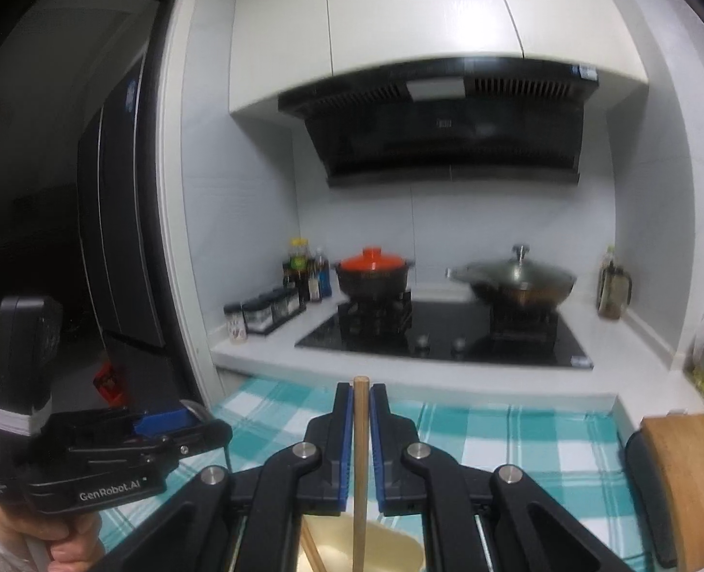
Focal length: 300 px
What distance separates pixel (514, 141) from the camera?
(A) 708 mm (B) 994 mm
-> (A)
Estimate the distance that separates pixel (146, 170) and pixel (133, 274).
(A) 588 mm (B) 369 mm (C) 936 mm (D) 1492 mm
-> (B)
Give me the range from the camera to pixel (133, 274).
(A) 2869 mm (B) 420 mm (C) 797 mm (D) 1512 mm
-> (C)
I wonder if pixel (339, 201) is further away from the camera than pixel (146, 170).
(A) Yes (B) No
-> (A)
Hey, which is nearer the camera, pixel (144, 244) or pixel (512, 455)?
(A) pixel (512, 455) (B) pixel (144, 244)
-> (A)
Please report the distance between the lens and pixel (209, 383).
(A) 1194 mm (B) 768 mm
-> (B)
